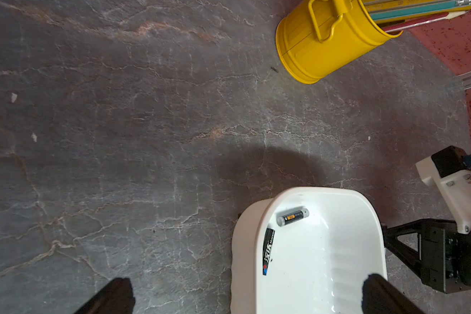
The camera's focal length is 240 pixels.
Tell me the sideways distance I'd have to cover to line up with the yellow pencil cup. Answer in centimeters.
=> right 8.4
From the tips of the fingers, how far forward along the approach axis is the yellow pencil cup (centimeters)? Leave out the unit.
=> 20.8
